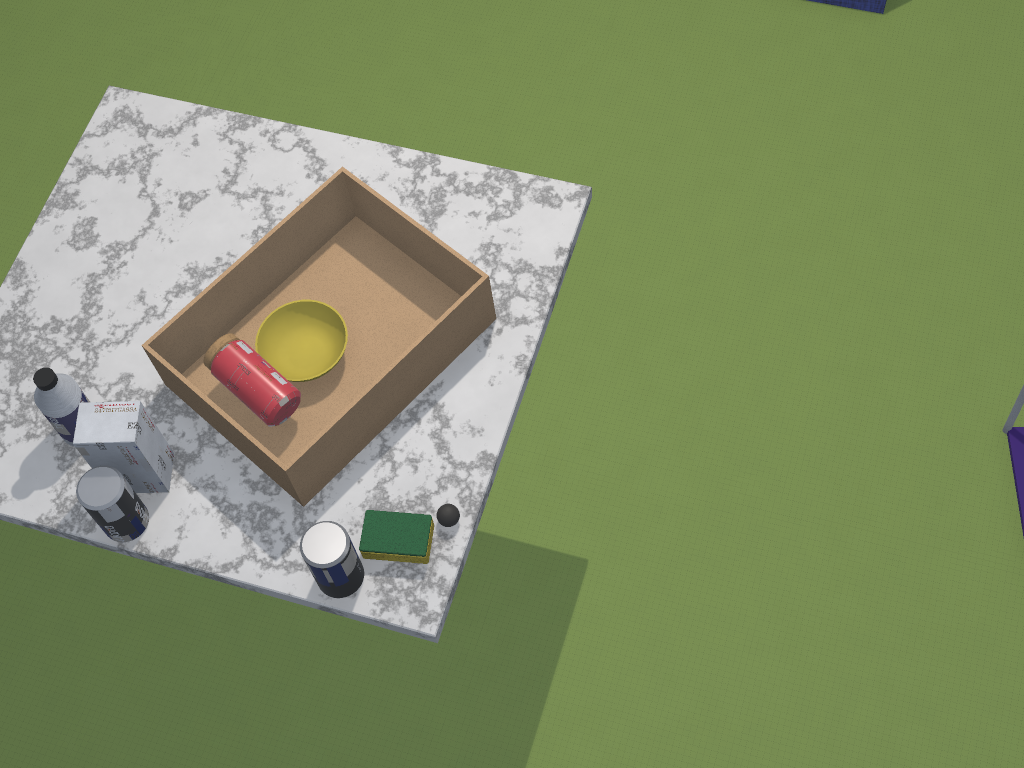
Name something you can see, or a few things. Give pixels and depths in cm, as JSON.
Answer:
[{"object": "jar", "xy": [252, 379], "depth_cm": 210.5}, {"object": "sponge", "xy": [396, 536], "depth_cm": 204.0}]

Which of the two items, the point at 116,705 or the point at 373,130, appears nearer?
the point at 116,705

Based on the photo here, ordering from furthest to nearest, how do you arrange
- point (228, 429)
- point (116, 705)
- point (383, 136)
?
point (383, 136)
point (116, 705)
point (228, 429)

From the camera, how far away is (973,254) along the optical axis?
318.0 cm

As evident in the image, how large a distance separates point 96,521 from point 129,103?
784 mm

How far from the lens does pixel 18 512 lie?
7.023ft

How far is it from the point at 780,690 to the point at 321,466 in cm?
112.8

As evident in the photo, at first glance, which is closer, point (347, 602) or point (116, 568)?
point (347, 602)

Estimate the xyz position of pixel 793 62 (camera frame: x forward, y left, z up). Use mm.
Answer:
(3458, -649, 741)

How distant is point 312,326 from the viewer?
2.234 metres

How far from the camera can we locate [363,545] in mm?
2038

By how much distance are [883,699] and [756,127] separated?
1.323m

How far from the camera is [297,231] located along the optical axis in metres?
2.233

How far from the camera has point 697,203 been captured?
10.815 feet

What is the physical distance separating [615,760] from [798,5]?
72.27 inches

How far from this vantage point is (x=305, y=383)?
2.199 metres

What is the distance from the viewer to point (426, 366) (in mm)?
2143

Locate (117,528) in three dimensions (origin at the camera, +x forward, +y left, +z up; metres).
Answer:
(2.058, 0.541, -0.198)
